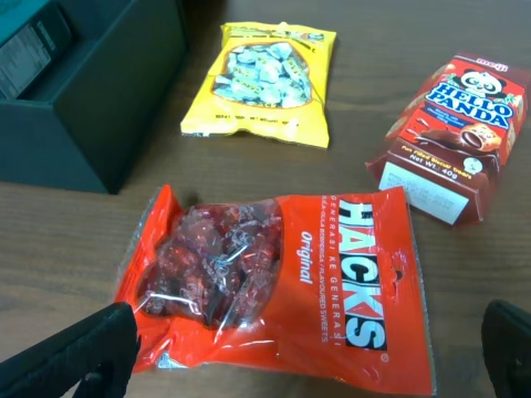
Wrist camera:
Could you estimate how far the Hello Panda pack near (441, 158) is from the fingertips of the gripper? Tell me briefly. It measures 6.4 in.
